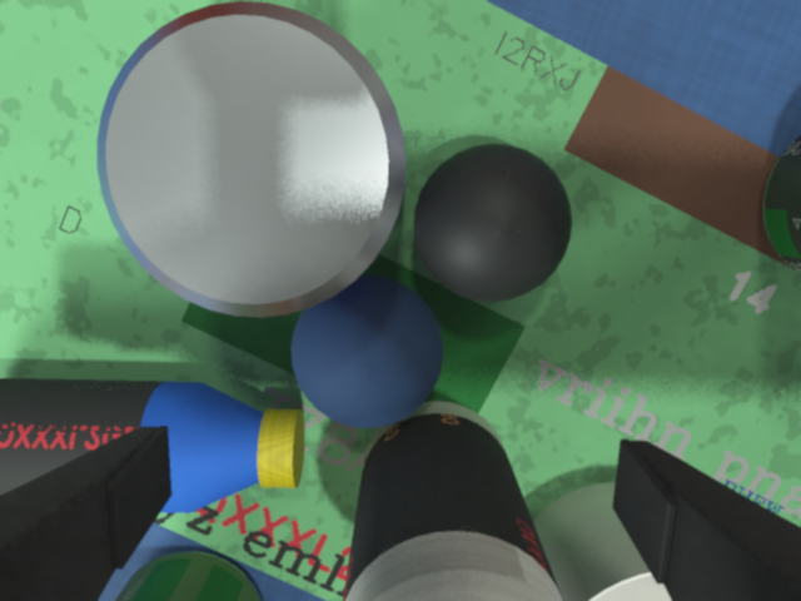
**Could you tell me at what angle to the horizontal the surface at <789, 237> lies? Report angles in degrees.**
90°.

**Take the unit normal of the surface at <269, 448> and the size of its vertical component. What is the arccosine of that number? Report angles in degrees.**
22°.

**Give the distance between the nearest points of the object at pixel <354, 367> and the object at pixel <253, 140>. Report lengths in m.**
0.004 m.

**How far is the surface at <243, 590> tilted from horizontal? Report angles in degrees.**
90°.

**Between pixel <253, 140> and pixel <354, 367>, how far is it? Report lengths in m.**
0.089 m.

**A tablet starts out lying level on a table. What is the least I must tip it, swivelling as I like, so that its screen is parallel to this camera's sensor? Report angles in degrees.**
10°.

